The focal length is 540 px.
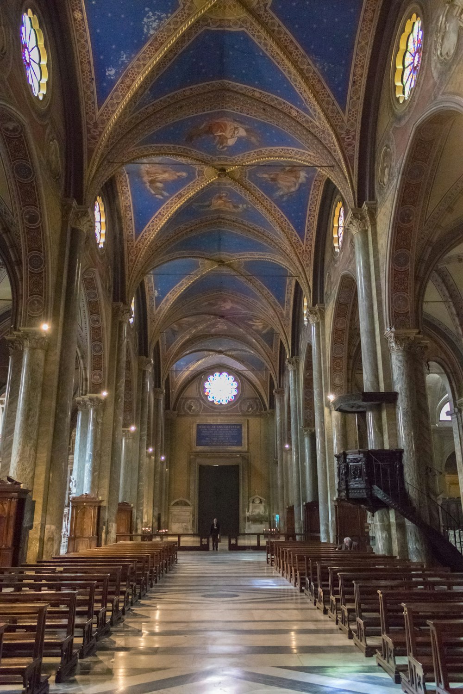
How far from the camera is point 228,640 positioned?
22.3 feet

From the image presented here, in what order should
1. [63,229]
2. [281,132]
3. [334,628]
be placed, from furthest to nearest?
[281,132] > [63,229] > [334,628]

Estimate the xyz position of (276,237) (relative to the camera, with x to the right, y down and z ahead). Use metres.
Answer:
(1.81, -4.47, 22.03)

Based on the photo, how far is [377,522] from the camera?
12.7 m

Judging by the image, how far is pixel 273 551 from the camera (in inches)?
736

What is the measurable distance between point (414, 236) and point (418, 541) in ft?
23.4

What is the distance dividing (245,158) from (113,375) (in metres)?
8.97

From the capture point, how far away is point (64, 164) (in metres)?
14.5

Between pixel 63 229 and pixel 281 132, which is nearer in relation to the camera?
pixel 63 229

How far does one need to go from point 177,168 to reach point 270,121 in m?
4.25

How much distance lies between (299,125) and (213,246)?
921cm

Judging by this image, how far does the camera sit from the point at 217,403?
4150 cm

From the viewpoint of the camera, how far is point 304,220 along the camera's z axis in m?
20.8

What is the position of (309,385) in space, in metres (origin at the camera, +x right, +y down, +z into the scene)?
(3.68, 1.79, 25.44)

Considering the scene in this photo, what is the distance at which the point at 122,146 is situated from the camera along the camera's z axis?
1578 centimetres

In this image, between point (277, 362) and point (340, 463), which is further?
point (277, 362)

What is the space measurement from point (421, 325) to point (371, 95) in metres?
6.33

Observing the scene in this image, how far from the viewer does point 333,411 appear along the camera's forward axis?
19.5 metres

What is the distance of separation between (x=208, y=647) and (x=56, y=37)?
1363cm

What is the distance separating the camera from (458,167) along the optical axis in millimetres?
13336

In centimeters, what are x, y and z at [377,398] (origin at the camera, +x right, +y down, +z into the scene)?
(345, 121, 1280)

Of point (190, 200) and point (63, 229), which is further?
point (190, 200)

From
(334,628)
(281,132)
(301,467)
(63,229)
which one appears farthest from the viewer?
(301,467)
